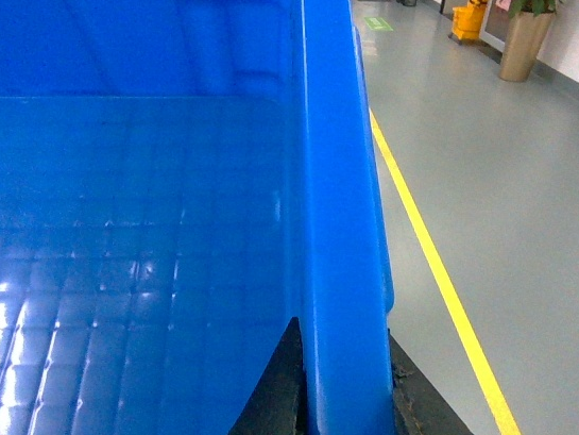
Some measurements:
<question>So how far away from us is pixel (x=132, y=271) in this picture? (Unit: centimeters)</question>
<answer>25.7 cm.</answer>
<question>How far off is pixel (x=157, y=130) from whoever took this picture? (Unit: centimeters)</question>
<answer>30.4 cm.</answer>
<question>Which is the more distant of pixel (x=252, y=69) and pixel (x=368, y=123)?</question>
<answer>Pixel (x=252, y=69).</answer>
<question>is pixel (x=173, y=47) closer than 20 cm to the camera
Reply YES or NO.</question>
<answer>NO.</answer>
